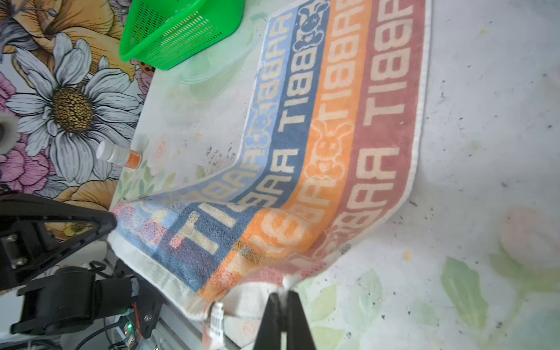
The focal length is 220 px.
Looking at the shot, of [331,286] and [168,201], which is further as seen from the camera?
[331,286]

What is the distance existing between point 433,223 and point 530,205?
2.64 inches

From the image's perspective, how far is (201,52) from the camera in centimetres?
52.7

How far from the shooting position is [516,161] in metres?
0.18

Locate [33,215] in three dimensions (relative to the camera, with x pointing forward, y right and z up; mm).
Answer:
(186, -210, -32)

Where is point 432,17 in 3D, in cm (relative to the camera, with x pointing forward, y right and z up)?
(24.7, 17.4, 16.8)

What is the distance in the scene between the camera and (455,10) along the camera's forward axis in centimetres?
23.5

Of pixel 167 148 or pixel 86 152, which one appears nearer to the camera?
pixel 167 148

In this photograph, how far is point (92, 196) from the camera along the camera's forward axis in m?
0.62

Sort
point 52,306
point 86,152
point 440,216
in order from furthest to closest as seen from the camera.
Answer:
point 86,152
point 52,306
point 440,216

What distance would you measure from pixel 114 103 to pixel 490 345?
33.84 inches

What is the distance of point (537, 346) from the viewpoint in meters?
0.15

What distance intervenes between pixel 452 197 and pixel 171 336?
0.45 meters

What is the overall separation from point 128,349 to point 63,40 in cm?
67.5

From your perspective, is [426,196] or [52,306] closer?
[426,196]

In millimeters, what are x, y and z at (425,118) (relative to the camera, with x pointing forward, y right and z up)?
(226, 154, 56)

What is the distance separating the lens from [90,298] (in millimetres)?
338

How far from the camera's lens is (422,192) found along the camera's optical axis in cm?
21.1

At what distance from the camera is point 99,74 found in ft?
1.98

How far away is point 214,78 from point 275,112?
0.682 ft

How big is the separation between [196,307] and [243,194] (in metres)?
0.17

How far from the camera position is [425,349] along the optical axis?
0.18 meters

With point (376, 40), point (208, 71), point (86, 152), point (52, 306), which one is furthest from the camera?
point (86, 152)
